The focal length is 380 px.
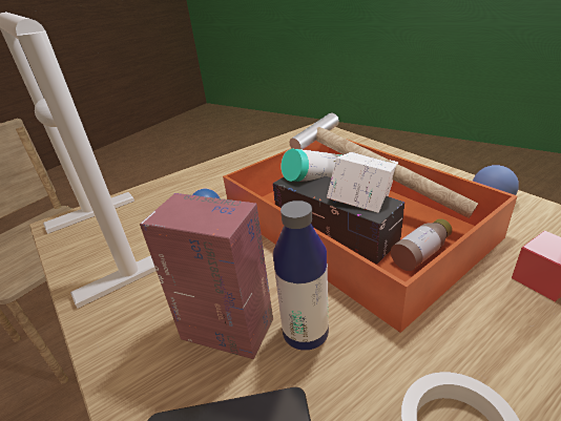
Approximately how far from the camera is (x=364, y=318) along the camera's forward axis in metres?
0.464

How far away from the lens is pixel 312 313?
15.81 inches

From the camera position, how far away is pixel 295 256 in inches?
14.37

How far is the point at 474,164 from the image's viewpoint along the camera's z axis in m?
2.610

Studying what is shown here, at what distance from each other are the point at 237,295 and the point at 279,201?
27.9 centimetres

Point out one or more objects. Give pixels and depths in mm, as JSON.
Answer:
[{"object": "box", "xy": [346, 217], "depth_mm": 540}, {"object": "bottle", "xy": [420, 244], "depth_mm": 510}, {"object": "hammer", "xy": [398, 173], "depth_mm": 581}]

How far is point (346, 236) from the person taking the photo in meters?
0.558

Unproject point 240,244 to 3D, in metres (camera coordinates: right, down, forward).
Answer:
(-0.038, 0.032, 0.358)

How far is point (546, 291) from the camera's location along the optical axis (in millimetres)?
460

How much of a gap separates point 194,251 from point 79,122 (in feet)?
0.725

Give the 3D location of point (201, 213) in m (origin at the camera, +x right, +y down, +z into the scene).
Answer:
(-0.078, 0.003, 0.374)

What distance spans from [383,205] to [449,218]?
15.5cm

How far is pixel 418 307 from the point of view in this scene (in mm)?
446

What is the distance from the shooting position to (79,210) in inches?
28.81

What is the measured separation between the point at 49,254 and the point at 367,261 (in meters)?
0.528
